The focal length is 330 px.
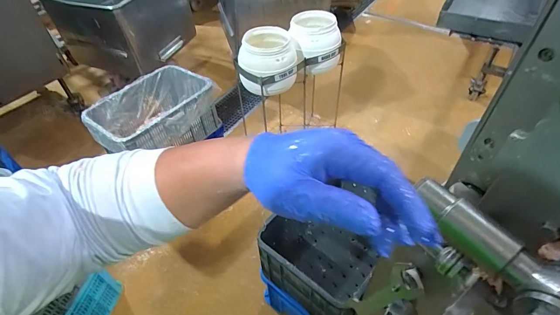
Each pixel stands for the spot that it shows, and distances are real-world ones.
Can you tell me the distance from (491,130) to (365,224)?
0.354m

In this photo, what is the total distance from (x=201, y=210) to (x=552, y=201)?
36.9cm

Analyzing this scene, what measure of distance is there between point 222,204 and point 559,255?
369 mm

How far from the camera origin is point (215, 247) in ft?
4.982

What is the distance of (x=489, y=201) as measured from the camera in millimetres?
417

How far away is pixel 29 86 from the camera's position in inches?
69.87

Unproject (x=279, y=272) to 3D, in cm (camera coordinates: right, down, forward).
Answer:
(-0.2, 38.1, 107.9)

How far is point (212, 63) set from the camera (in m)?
2.600

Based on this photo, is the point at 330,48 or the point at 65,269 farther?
the point at 330,48

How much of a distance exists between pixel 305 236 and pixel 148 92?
104.5cm

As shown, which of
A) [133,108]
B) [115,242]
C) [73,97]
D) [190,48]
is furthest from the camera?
[190,48]

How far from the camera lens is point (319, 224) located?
127.3 cm

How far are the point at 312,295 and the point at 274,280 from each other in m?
0.192

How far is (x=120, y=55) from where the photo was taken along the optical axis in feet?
6.696

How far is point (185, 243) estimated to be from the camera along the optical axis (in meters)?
1.518

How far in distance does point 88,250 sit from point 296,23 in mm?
1504

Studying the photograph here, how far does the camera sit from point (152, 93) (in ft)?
5.404

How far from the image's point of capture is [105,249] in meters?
0.327

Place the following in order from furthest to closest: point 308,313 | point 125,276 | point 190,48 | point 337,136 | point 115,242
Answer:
point 190,48 > point 125,276 > point 308,313 > point 115,242 > point 337,136

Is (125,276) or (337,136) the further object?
(125,276)

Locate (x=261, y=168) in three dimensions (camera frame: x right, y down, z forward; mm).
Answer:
(-14, 8, 247)

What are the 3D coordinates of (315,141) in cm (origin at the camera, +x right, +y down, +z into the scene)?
(2.5, -1.1, 23.2)

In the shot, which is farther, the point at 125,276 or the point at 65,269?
the point at 125,276
